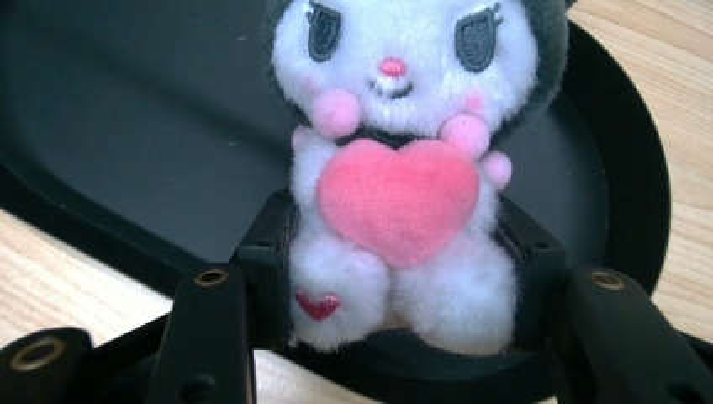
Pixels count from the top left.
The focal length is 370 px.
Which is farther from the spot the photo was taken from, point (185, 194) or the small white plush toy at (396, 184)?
Point (185, 194).
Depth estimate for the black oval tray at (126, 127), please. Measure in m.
0.155 m.
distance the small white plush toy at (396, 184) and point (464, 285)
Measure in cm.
2.4 cm.
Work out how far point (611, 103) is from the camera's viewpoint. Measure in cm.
14.4 cm.
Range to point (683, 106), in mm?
165 mm.
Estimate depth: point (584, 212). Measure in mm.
154 mm.
